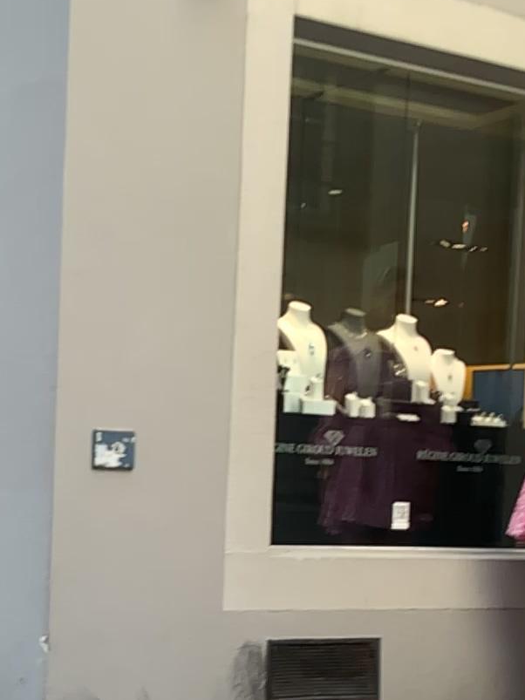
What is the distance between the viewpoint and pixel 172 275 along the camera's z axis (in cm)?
434

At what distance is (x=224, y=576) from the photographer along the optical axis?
4372 mm

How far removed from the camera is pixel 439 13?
496 cm

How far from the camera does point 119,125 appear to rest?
4.24 m

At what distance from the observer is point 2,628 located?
13.7 ft

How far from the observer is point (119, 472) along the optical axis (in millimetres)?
4183

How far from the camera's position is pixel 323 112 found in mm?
5117

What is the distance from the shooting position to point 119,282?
4219 millimetres

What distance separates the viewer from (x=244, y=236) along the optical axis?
14.7 feet
